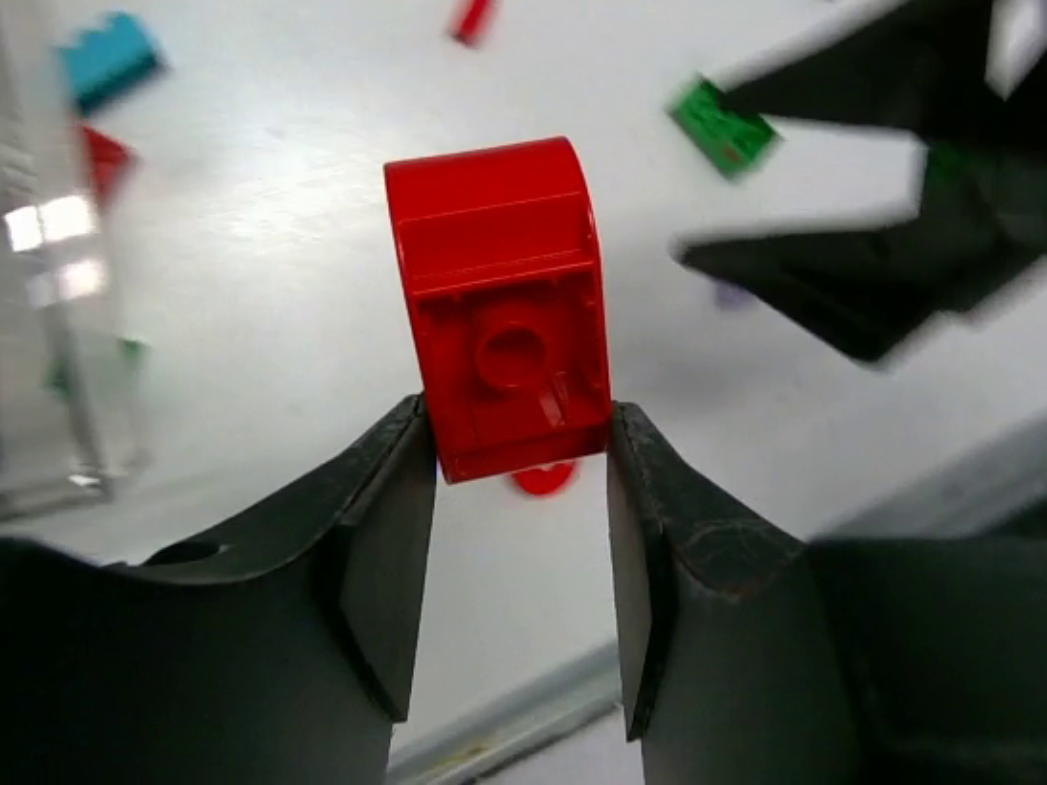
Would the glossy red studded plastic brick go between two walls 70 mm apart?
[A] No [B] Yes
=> B
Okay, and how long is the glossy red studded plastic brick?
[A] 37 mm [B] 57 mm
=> B
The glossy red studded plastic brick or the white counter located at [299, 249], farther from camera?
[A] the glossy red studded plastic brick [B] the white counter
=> B
